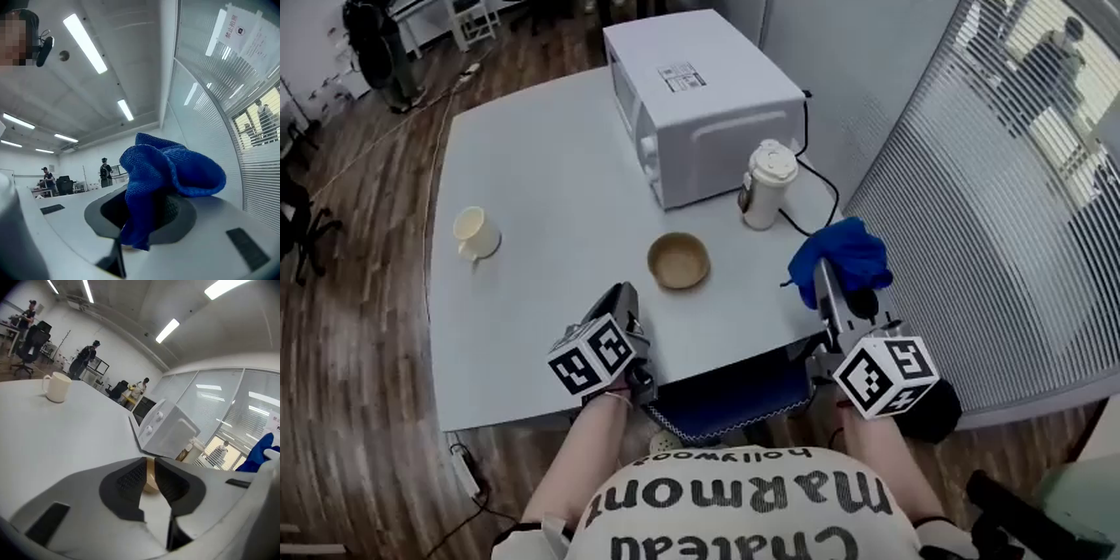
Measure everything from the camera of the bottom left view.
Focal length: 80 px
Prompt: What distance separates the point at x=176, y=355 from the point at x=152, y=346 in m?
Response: Approximately 1.04 meters

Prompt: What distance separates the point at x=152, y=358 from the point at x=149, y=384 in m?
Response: Approximately 1.20 meters

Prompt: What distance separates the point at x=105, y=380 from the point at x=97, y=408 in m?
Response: Approximately 3.21 meters

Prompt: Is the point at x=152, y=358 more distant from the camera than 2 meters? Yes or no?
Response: Yes

